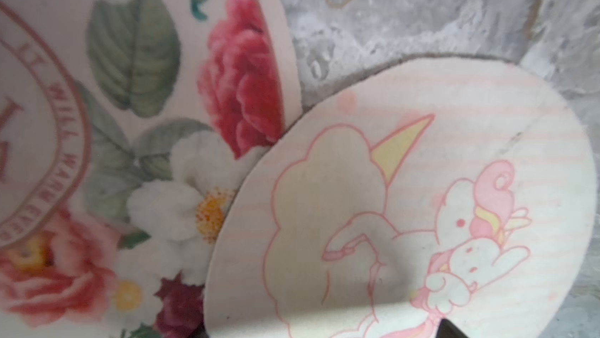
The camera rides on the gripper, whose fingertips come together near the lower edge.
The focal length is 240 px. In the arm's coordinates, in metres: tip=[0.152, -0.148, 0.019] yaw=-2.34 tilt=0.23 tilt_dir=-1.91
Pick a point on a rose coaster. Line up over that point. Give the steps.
Rose coaster: pixel (143, 98)
Spot straight below the gripper: (323, 315)
Error right in the image ≈ -0.047 m
Error up in the image ≈ 0.082 m
Image right, in the arm's axes = (cos(yaw), sin(yaw)) = (cos(-2.34), sin(-2.34)) = (-0.696, -0.718)
Image up, in the arm's axes = (-sin(yaw), cos(yaw)) = (0.718, -0.696)
Move = error right × image right + error up × image up = -0.047 × (-0.696, -0.718) + 0.082 × (0.718, -0.696) = (0.092, -0.023) m
New position = tip + move = (0.152, -0.148) + (0.092, -0.023) = (0.244, -0.171) m
Distance to move = √(0.092² + (-0.023)²) = 0.095 m
Lined up to begin with (within 0.02 m)? 0.095 ≥ 0.02, so no
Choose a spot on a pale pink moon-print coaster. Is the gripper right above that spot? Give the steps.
Pale pink moon-print coaster: pixel (415, 210)
Spot straight below the gripper: (323, 315)
Error right in the image ≈ 0.036 m
Error up in the image ≈ 0.043 m
Image right, in the arm's axes = (cos(yaw), sin(yaw)) = (cos(-2.34), sin(-2.34)) = (-0.696, -0.718)
Image up, in the arm's axes = (-sin(yaw), cos(yaw)) = (0.718, -0.696)
Move = error right × image right + error up × image up = 0.036 × (-0.696, -0.718) + 0.043 × (0.718, -0.696) = (0.006, -0.056) m
New position = tip + move = (0.152, -0.148) + (0.006, -0.056) = (0.158, -0.204) m
Distance to move = √(0.006² + (-0.056)²) = 0.056 m
Lined up (within 0.02 m)? 0.056 ≥ 0.02, so no
